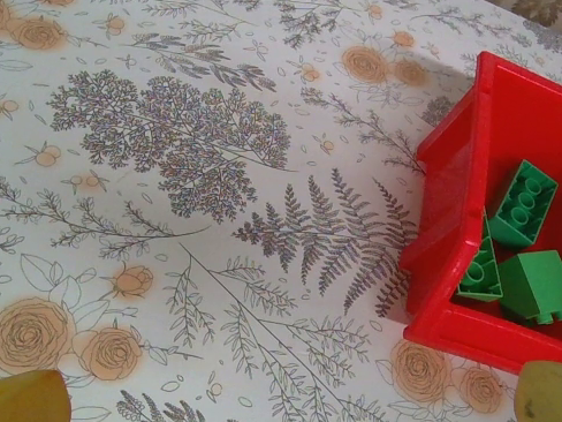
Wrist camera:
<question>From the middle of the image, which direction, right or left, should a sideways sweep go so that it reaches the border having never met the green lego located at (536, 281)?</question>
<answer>left</answer>
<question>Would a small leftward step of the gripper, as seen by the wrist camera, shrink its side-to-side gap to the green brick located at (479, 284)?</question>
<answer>no</answer>
